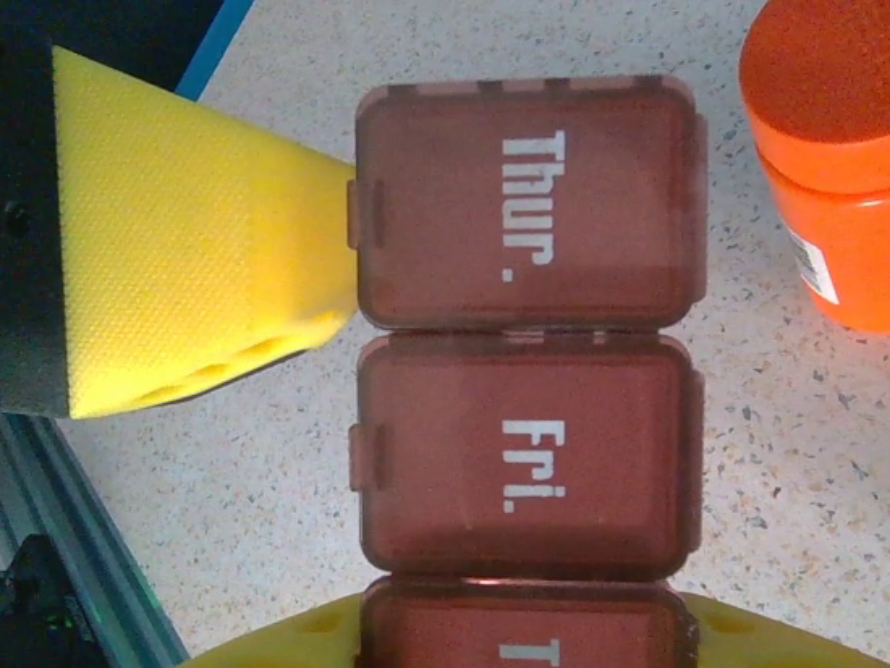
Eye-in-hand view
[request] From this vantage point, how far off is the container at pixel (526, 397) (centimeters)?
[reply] About 7.1 centimeters.
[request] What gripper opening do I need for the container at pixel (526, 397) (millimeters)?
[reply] The container at pixel (526, 397): about 27 millimeters.
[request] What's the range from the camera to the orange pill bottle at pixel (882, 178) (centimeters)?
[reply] Approximately 13.0 centimeters.
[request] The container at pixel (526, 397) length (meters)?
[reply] around 0.041 meters
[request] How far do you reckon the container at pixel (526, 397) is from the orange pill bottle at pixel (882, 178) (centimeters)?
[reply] They're about 10.5 centimeters apart.
